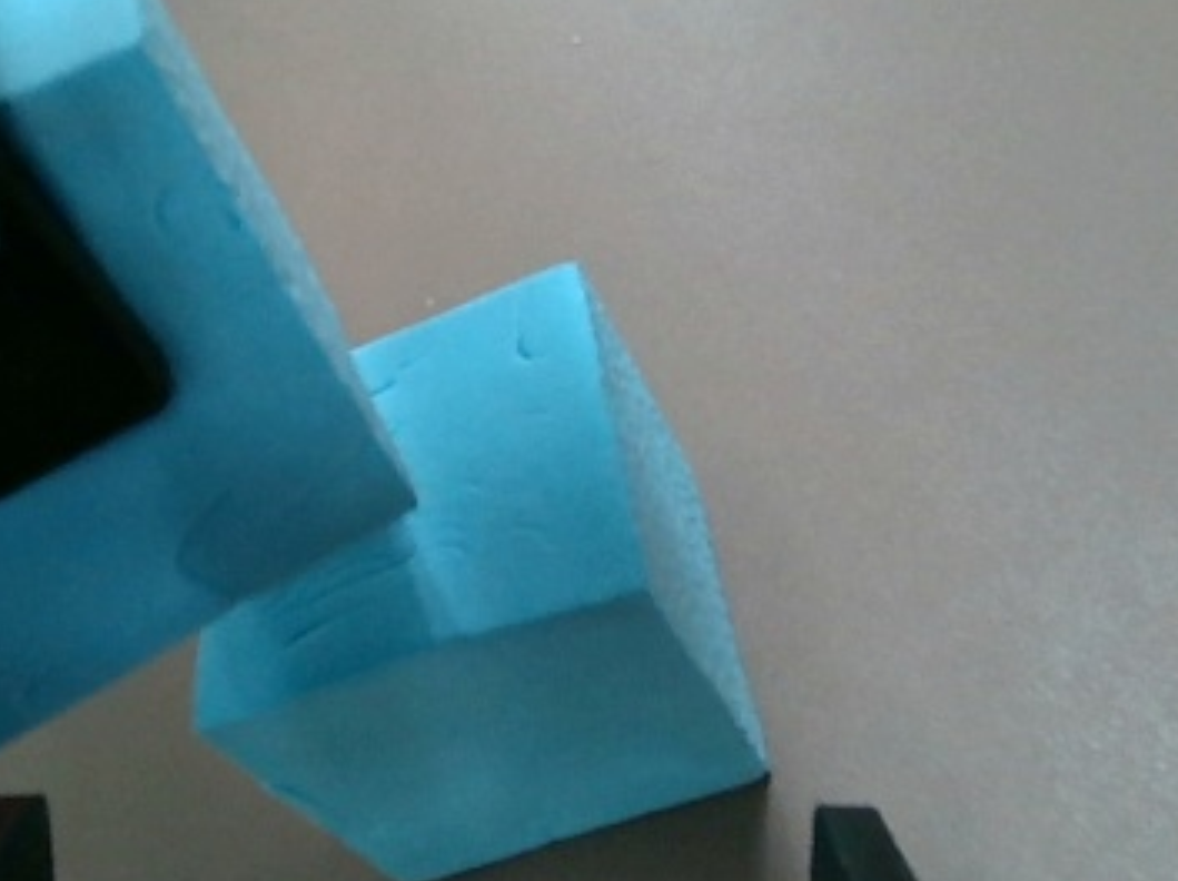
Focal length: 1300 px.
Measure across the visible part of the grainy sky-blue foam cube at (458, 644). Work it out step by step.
Real span ≈ 8.1 cm
Opposite edges: (367, 348), (521, 849)
Apparent span = sqrt((521 - 367)^2 + (849 - 348)^2) = 524 px
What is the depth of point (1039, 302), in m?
0.230
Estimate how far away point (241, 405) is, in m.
0.127
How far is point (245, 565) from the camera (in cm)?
13.7
